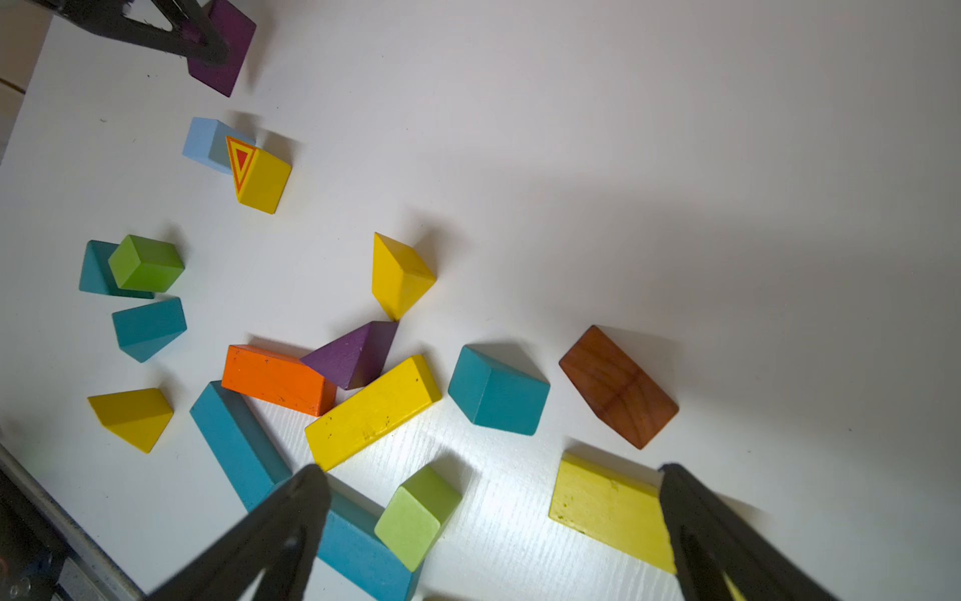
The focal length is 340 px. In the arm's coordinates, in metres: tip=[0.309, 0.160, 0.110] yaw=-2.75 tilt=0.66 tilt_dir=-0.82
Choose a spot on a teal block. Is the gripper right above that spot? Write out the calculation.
Teal block: at (495, 393)
Spot straight below the gripper: (533, 418)
Error right in the picture ~ -0.018 m
Error up in the picture ~ 0.014 m
Picture right, in the arm's axes = (cos(yaw), sin(yaw)) = (cos(-2.75), sin(-2.75)) = (-0.924, -0.382)
Picture up, in the arm's axes = (-sin(yaw), cos(yaw)) = (0.382, -0.924)
Move = error right * picture right + error up * picture up = -0.018 * (-0.924, -0.382) + 0.014 * (0.382, -0.924) = (0.022, -0.006) m
Target = tip + move = (0.309, 0.160) + (0.022, -0.006) = (0.331, 0.154) m
Distance to move = sqrt(0.022**2 + (-0.006)**2) = 0.023 m
Lined up (within 0.02 m)? 0.023 >= 0.02, so no
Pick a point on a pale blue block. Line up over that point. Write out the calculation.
Pale blue block: at (205, 146)
Spot straight below the gripper: (533, 418)
Error right in the picture ~ -0.244 m
Error up in the picture ~ 0.176 m
Picture right, in the arm's axes = (cos(yaw), sin(yaw)) = (cos(-2.75), sin(-2.75)) = (-0.924, -0.382)
Picture up, in the arm's axes = (-sin(yaw), cos(yaw)) = (0.382, -0.924)
Move = error right * picture right + error up * picture up = -0.244 * (-0.924, -0.382) + 0.176 * (0.382, -0.924) = (0.293, -0.069) m
Target = tip + move = (0.309, 0.160) + (0.293, -0.069) = (0.602, 0.091) m
Distance to move = sqrt(0.293**2 + (-0.069)**2) = 0.301 m
Lined up to begin with (within 0.02 m)? 0.301 >= 0.02, so no
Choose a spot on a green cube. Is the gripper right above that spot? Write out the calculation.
Green cube: at (145, 261)
Spot straight below the gripper: (533, 418)
Error right in the picture ~ -0.297 m
Error up in the picture ~ 0.096 m
Picture right, in the arm's axes = (cos(yaw), sin(yaw)) = (cos(-2.75), sin(-2.75)) = (-0.924, -0.382)
Picture up, in the arm's axes = (-sin(yaw), cos(yaw)) = (0.382, -0.924)
Move = error right * picture right + error up * picture up = -0.297 * (-0.924, -0.382) + 0.096 * (0.382, -0.924) = (0.311, 0.025) m
Target = tip + move = (0.309, 0.160) + (0.311, 0.025) = (0.620, 0.185) m
Distance to move = sqrt(0.311**2 + 0.025**2) = 0.312 m
Lined up (within 0.02 m)? 0.312 >= 0.02, so no
